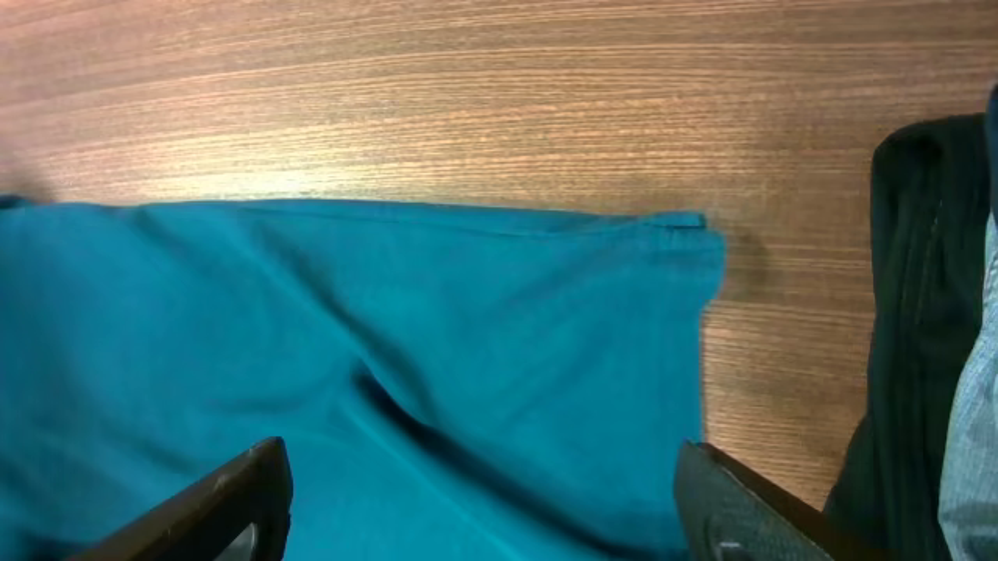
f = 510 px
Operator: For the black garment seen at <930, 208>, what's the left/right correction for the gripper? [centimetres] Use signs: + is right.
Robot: +17
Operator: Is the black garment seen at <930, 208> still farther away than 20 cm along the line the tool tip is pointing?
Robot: no
